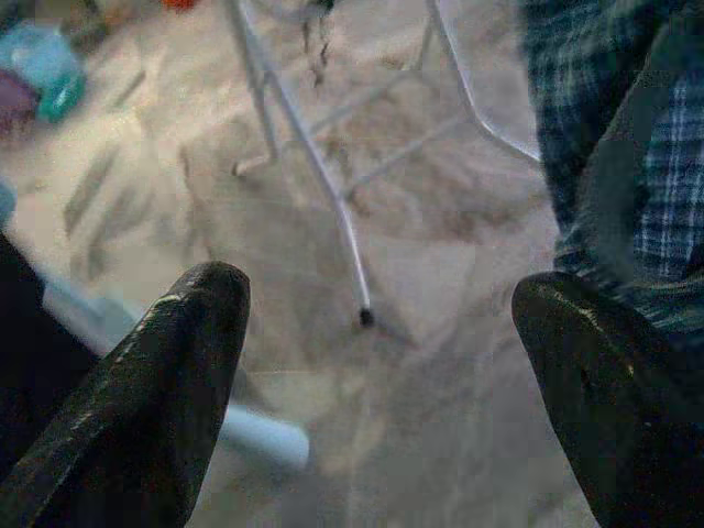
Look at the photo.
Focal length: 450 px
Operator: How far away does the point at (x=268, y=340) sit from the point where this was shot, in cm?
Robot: 85.1 centimeters.
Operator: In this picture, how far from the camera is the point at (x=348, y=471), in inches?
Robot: 27.0 inches.
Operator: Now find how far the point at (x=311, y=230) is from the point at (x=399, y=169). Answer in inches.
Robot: 9.6 inches.
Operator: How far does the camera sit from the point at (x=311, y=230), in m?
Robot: 0.971 meters.
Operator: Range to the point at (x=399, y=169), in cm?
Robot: 101.2 centimeters.
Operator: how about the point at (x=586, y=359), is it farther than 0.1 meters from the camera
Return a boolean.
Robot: False
